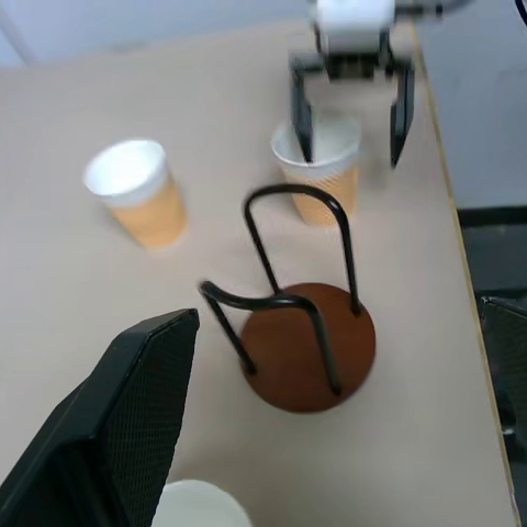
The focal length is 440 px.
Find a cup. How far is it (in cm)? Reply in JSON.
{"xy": [142, 208], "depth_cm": 37.2}
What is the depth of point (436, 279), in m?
0.34
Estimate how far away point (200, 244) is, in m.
0.40
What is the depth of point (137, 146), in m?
0.39
